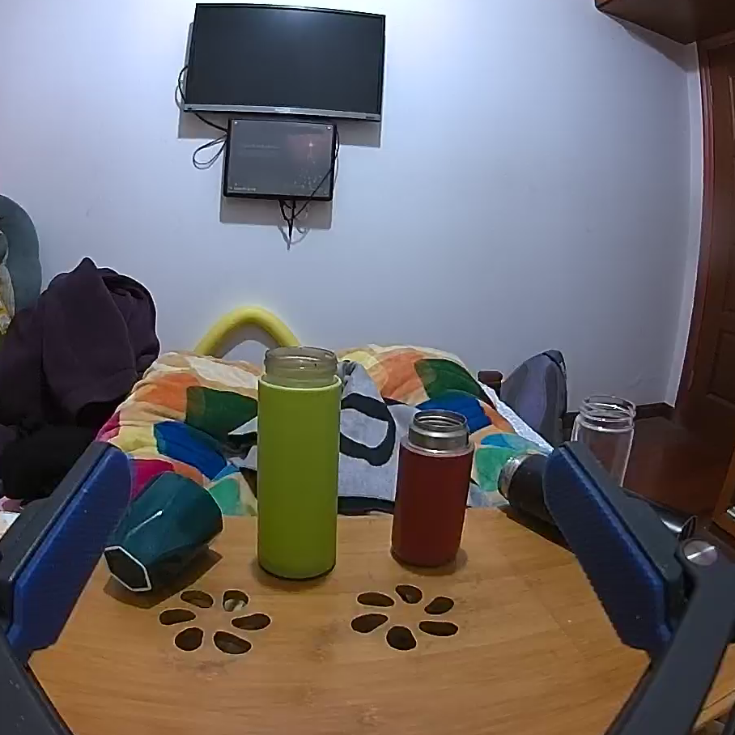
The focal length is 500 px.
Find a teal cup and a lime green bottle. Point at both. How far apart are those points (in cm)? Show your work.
Teal cup: pixel (169, 521), depth ~ 33.0 cm
Lime green bottle: pixel (299, 389), depth ~ 34.0 cm
Offset in the image plane ~ 14.2 cm
Depth offset = 34.0 - 33.0 = 1.0 cm
Distance = sqrt(offset in the image plane**2 + depth offset**2) = sqrt(14.2**2 + 1.0**2) = 14.2 cm
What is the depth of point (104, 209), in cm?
175.2
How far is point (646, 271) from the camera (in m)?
2.137
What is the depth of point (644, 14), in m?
1.789
